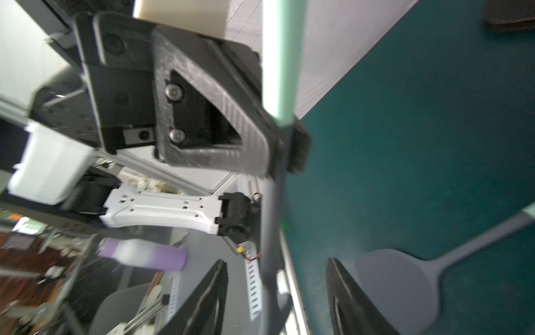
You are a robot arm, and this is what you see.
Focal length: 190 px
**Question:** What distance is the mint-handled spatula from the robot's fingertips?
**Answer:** 0.273 m.

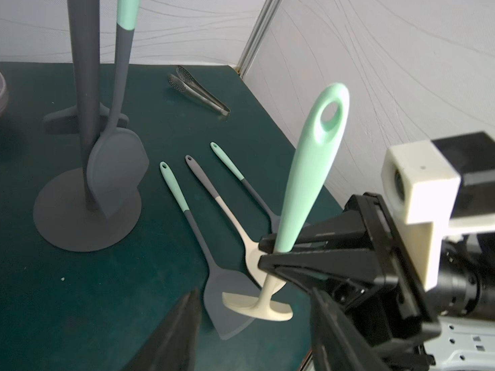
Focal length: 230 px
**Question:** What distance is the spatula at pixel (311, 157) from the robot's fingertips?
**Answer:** 0.066 m.

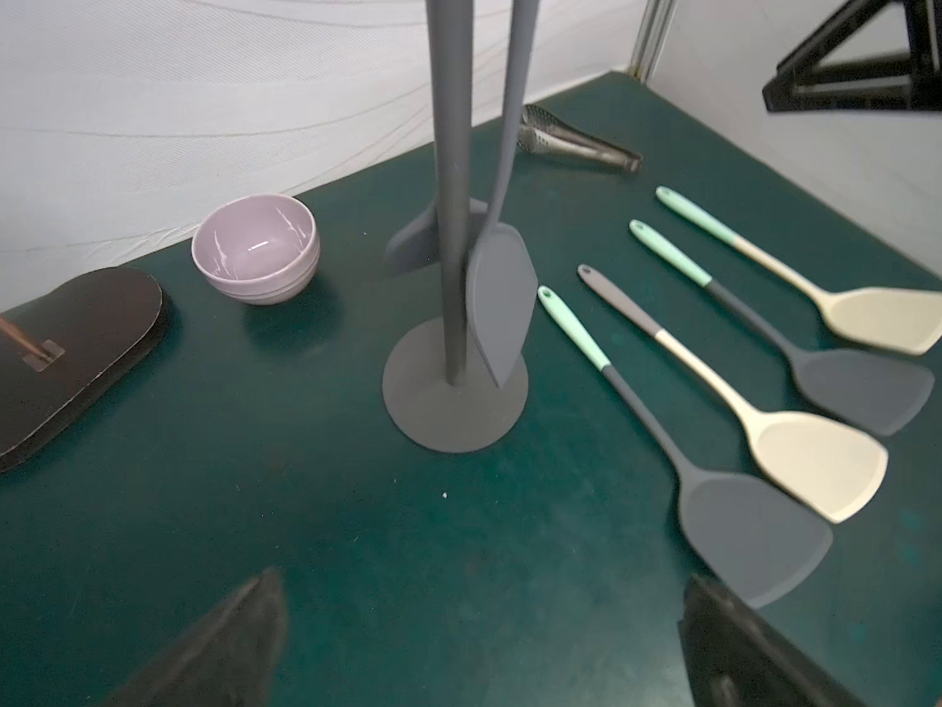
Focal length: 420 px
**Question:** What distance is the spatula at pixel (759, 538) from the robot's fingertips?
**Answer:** 0.314 m.

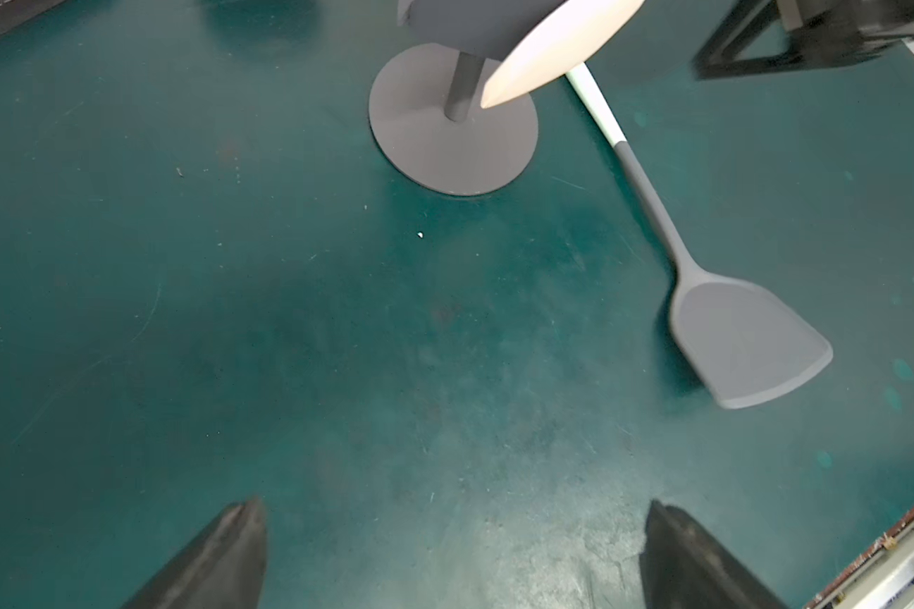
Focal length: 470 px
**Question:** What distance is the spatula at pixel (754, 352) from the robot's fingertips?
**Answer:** 0.306 m.

